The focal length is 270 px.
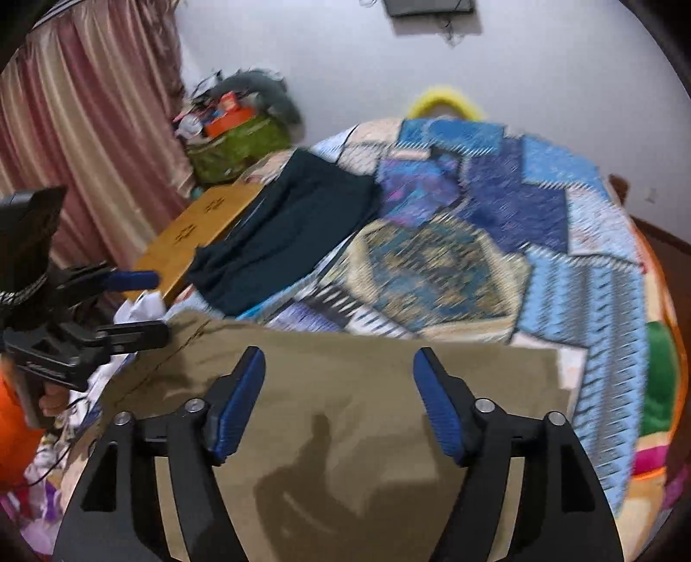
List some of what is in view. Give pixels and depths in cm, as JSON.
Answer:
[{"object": "khaki cotton pants", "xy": [345, 388], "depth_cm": 20.2}, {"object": "patchwork-print bedspread", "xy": [540, 241], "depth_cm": 29.9}]

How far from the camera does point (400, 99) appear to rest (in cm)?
107.1

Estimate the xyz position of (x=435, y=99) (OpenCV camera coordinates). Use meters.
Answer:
(0.458, -0.884, 0.976)

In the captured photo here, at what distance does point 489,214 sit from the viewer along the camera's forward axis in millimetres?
368

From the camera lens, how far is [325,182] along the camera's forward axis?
1.427ft

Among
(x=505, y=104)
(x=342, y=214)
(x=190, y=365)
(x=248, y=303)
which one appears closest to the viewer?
(x=190, y=365)

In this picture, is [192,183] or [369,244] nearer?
[369,244]

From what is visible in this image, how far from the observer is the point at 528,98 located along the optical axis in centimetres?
72.9

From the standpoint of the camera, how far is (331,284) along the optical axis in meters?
0.30

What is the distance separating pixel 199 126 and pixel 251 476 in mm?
1899

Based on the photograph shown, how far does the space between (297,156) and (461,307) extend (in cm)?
36.9

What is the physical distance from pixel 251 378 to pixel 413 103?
4.615 ft

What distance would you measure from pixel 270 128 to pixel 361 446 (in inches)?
65.76

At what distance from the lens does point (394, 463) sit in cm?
16.0

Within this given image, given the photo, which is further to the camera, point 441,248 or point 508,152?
point 508,152

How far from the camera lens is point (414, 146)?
0.51m

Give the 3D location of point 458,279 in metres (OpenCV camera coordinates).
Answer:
(0.128, -0.007, 0.265)

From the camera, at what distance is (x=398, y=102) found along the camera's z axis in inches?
43.01
